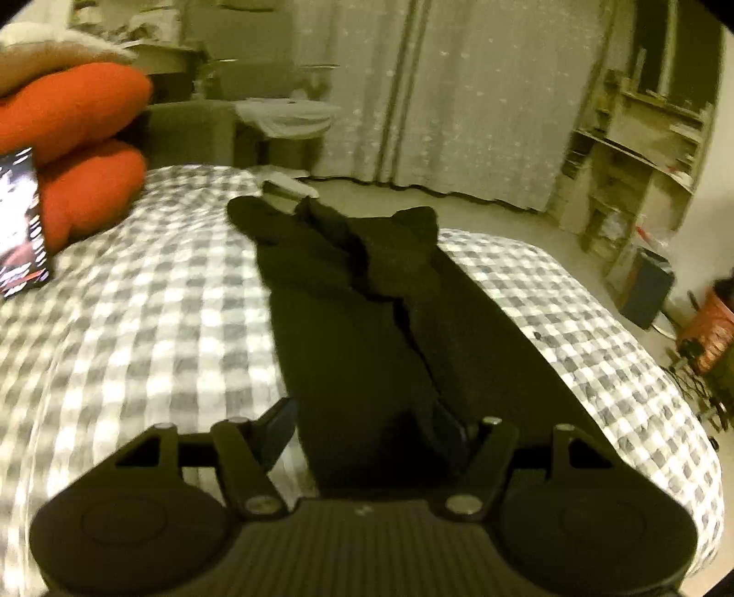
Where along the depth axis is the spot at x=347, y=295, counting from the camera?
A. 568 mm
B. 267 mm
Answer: B
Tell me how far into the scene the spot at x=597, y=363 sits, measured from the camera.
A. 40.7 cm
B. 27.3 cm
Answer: B
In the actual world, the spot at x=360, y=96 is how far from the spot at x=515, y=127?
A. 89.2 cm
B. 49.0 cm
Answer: A
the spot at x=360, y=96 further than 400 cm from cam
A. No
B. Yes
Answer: A
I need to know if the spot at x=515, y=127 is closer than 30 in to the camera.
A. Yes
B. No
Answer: B
